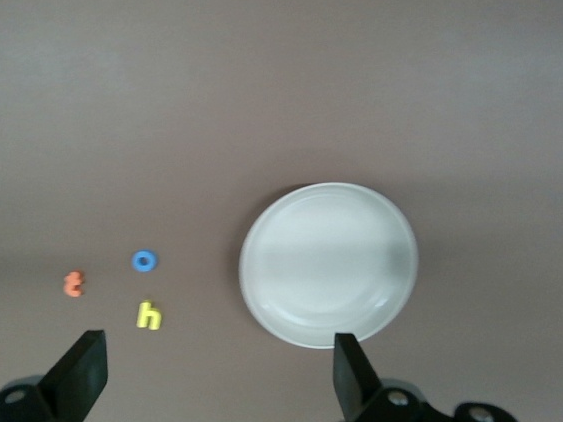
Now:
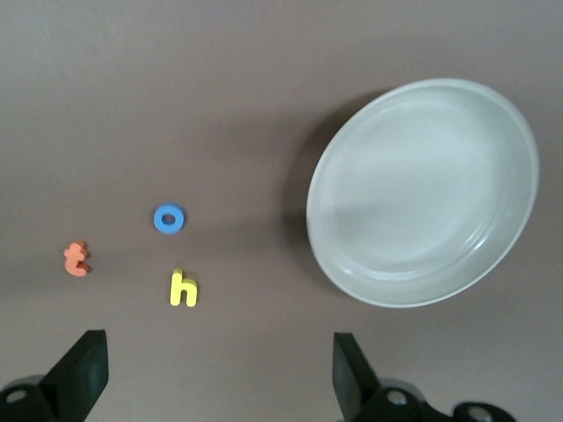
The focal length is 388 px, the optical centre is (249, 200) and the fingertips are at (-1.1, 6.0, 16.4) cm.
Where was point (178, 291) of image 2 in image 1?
[145, 316]
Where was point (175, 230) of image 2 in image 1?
[148, 270]
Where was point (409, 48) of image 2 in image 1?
[323, 158]
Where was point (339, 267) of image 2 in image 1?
[267, 312]
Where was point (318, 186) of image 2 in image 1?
[253, 246]
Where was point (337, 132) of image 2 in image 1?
[268, 208]
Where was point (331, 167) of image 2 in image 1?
[263, 234]
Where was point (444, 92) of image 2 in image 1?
[348, 191]
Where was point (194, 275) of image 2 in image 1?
[159, 306]
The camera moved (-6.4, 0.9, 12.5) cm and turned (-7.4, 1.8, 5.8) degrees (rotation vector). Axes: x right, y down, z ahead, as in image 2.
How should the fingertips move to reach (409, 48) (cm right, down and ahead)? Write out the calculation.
Match in image 1: (323, 158)
Lens distortion: small
With the camera's turn undone = (323, 158) rotated by (7.4, -1.8, -5.8) degrees = (305, 100)
Parallax in x = 305 − 409 = -104 px
Pixels from centre = 305 − 249 = 56 px
Depth = (focal length × move right − pixels from centre × move ahead) ÷ parallax = (388 × (-6.4) − 56 × 12.5) ÷ (-104) = (-2483.2 − 700) ÷ (-104) = -3183.2 ÷ (-104) = 30.6 cm
Right of the camera = (x − centre x) × depth ÷ focal length = (409 − 249) × 30.6 ÷ 388 = 12.6 cm
Down from the camera = (y − centre y) × depth ÷ focal length = (48 − 200) × 30.6 ÷ 388 = -12.0 cm
From the fingertips = (right, down, depth) − fingertips = (12.6, -12.0, 30.6) − (-1.1, 6.0, 16.4) = (13.7, -18.0, 14.2) cm
Would closing now pinch that exact spot? no
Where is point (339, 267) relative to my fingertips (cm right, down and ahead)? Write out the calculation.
Match in image 1: (267, 312)
Lens distortion: small
With the camera's turn undone = (267, 312) rotated by (7.4, -1.8, -5.8) degrees = (263, 258)
Parallax in x = 263 − 339 = -76 px
Pixels from centre = 263 − 249 = 14 px
Depth = (focal length × move right − pixels from centre × move ahead) ÷ parallax = (388 × (-6.4) − 14 × 12.5) ÷ (-76) = (-2483.2 − 175) ÷ (-76) = -2658.2 ÷ (-76) = 35.0 cm
Right of the camera = (x − centre x) × depth ÷ focal length = (339 − 249) × 35.0 ÷ 388 = 8.1 cm
Down from the camera = (y − centre y) × depth ÷ focal length = (267 − 200) × 35.0 ÷ 388 = 6.0 cm
From the fingertips = (right, down, depth) − fingertips = (8.1, 6.0, 35.0) − (-1.1, 6.0, 16.4) = (9.2, 0.0, 18.6) cm
Would closing now pinch that exact spot? no
